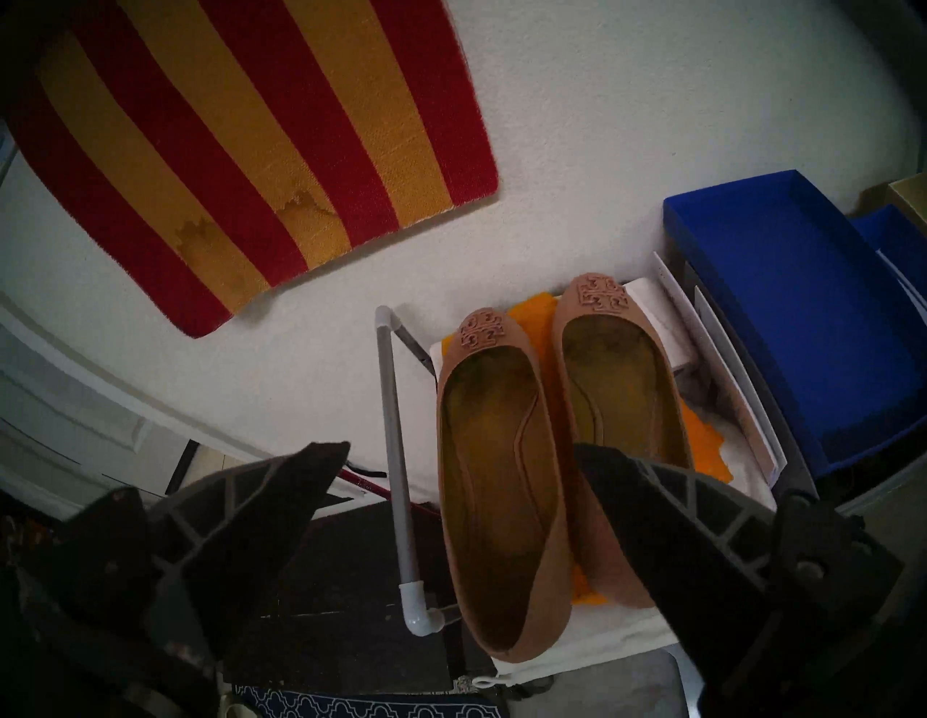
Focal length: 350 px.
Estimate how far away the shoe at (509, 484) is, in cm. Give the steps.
Real size ~ 8.1 cm
Opposite edges: (440, 493), (560, 478)
Size in pixels = sqrt((560 - 440)**2 + (493 - 478)**2) = 121 px
Distance = focal length * real size / size in pixels = 350 * 8.1 / 121 = 23.4 cm
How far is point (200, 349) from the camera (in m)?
0.412
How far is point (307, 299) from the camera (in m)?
0.382
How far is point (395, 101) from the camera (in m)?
0.242
